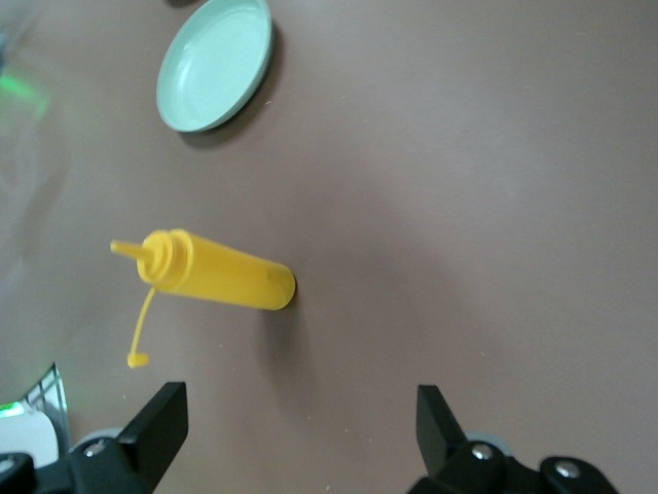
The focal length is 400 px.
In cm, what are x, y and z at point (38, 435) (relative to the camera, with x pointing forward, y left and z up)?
(52.6, 39.1, -25.0)

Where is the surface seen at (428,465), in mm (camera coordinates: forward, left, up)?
(132, -32, -72)

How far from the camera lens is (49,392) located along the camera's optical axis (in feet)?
1.895

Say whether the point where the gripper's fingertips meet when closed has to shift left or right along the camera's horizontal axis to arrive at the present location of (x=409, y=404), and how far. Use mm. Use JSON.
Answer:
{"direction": "right", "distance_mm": 73}

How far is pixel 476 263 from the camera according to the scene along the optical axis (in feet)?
1.030

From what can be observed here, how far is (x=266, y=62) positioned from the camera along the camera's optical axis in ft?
1.538

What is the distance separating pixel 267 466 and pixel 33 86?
0.954 metres

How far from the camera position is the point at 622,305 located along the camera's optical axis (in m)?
0.261

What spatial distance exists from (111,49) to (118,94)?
0.394ft

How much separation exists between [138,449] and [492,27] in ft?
1.313

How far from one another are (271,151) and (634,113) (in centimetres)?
33.3

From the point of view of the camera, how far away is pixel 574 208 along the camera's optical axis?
0.944ft

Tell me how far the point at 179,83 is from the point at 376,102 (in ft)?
1.072

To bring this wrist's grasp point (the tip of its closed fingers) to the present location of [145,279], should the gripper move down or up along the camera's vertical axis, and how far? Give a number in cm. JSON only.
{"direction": "up", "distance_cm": 3.8}

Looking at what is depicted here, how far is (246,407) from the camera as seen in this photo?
1.299 ft

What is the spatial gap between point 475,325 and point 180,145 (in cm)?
44.8

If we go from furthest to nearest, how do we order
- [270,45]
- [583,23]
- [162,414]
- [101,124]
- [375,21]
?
[101,124], [270,45], [375,21], [583,23], [162,414]

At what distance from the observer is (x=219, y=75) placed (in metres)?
0.527

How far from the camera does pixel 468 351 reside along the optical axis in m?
0.303

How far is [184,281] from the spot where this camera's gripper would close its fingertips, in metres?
0.158

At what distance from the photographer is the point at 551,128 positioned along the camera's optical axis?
12.10 inches

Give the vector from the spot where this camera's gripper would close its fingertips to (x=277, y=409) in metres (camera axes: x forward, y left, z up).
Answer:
(0.213, 0.041, -0.093)

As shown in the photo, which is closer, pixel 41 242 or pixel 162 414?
pixel 162 414

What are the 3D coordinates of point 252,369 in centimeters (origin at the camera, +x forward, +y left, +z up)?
(40.2, 8.0, -12.3)

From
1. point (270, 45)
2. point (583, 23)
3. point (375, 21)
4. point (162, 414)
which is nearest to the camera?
point (162, 414)

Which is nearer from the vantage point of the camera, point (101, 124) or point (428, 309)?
point (428, 309)

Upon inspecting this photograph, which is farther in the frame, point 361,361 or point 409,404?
point 361,361
